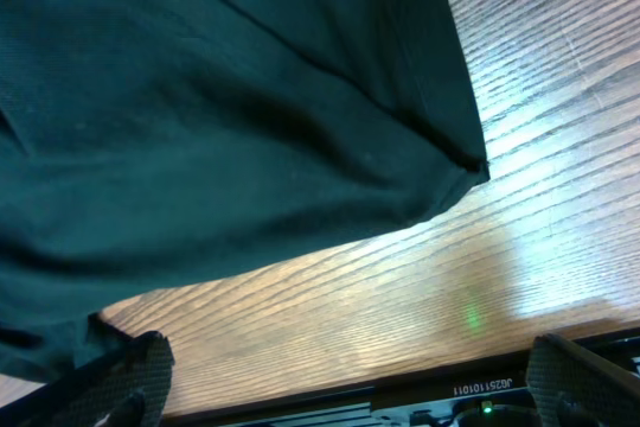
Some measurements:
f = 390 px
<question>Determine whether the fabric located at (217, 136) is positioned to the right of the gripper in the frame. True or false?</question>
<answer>False.</answer>
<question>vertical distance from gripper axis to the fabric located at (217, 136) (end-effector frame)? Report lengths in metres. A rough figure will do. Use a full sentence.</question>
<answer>Seen from the wrist camera, the fabric located at (217, 136) sits off the gripper axis vertically, at 0.03m up.</answer>
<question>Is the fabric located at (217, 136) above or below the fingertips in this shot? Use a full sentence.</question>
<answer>The fabric located at (217, 136) appears above the fingertips in the shot.</answer>
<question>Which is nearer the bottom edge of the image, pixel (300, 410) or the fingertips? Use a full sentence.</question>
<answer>Pixel (300, 410) is closer to the bottom edge than the fingertips.</answer>
